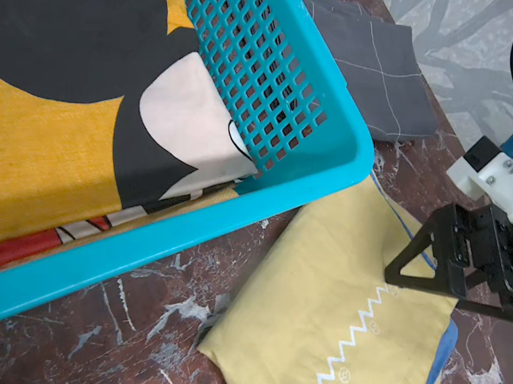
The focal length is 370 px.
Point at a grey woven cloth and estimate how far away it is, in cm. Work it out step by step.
Pixel: (372, 45)
Opposite edges: (351, 3), (419, 137)
Apparent size = sqrt((419 - 351)^2 + (137 - 3)^2) = 150 px
Real size: about 20.9 cm
Depth = focal length * real size / apparent size = 370 * 20.9 / 150 = 51.6 cm
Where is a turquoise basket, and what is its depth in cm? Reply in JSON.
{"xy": [263, 50], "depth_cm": 26.9}
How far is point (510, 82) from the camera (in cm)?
55.7
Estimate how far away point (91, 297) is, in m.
0.219
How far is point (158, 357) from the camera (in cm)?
22.5
